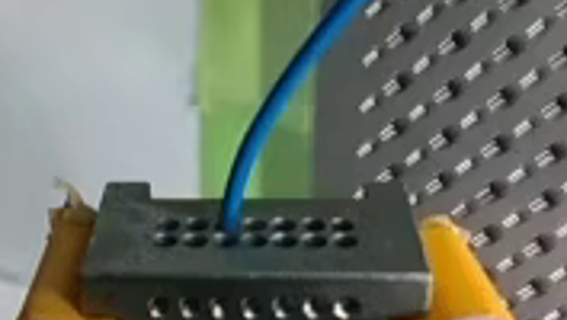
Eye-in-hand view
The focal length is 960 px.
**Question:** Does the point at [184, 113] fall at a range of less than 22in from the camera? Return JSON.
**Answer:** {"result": true}

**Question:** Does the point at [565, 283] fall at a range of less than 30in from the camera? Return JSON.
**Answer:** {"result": true}

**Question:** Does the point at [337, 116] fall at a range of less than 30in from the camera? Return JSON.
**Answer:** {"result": true}

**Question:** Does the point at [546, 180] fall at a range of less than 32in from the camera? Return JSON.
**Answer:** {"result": true}

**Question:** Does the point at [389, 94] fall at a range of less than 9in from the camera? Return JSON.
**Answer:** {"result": false}

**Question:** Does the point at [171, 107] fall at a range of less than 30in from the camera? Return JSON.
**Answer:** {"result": true}

